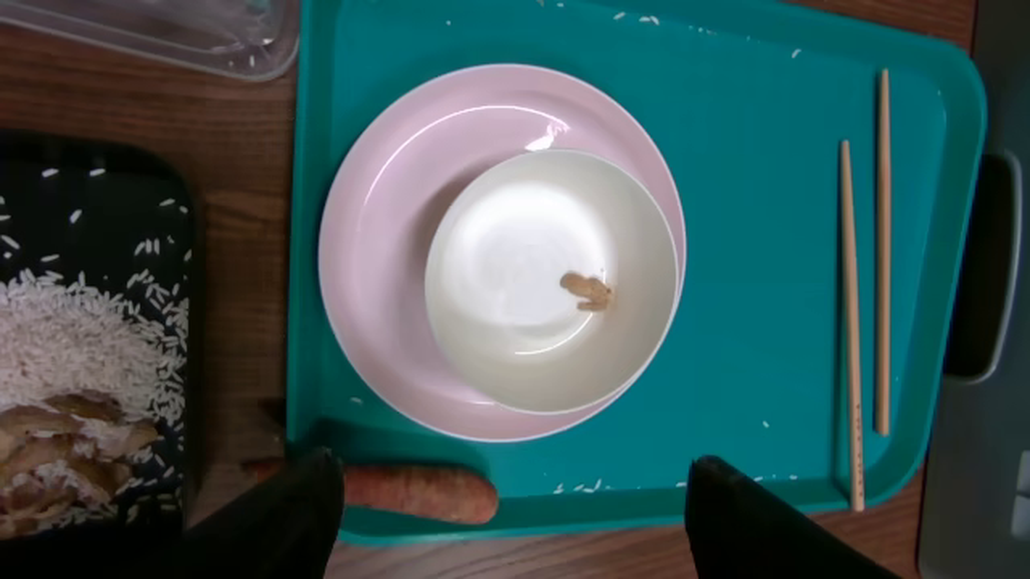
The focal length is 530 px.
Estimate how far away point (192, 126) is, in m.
0.235
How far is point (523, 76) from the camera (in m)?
0.247
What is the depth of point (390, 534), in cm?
26.5
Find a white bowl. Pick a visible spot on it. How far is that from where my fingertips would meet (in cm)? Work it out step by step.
Where the fingertips would meet: pixel (511, 475), depth ≈ 9.5 cm
White bowl: pixel (556, 216), depth ≈ 27.4 cm
Forward = object depth - fingertip depth = 27.4 - 9.5 = 17.9 cm
Right of the fingertips ≈ 2.2 cm
Down from the fingertips ≈ -7.3 cm
Straight-line distance = √(forward² + right² + down²) = √(17.9² + 2.2² + (-7.3)²) = 19.5 cm
